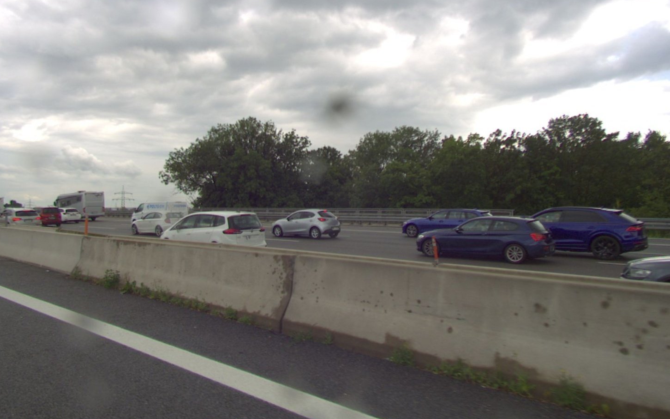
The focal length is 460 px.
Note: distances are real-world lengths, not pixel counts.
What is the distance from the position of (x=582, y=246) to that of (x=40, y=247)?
16.0 metres

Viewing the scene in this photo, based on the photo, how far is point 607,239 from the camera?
611 inches

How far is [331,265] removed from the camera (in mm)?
9952

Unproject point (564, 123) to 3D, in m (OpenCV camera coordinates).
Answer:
(35.69, -13.15, 75.97)

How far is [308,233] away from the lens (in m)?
23.2

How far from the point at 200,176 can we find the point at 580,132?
60.8 meters

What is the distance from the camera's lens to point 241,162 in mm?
73473

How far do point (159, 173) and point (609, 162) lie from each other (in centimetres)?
7113

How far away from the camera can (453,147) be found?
72.8 meters

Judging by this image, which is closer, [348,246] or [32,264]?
[32,264]

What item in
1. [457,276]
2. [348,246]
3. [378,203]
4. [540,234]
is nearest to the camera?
[457,276]

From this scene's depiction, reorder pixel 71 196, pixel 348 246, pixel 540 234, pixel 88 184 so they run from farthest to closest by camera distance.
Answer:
pixel 71 196
pixel 348 246
pixel 540 234
pixel 88 184

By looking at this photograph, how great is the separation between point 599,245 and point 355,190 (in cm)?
5943

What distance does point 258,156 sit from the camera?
7447 cm

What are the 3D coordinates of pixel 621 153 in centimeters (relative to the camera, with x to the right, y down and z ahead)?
(4365, -850, 7521)

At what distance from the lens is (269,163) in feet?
243

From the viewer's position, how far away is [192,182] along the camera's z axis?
75996 mm

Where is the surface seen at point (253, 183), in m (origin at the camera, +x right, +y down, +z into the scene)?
(-13.23, -4.03, 72.91)

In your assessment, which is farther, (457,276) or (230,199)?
(230,199)

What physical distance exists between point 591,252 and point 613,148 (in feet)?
228

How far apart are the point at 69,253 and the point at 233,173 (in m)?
64.9

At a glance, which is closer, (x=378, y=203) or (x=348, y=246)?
(x=348, y=246)

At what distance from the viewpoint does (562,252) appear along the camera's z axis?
46.3 ft
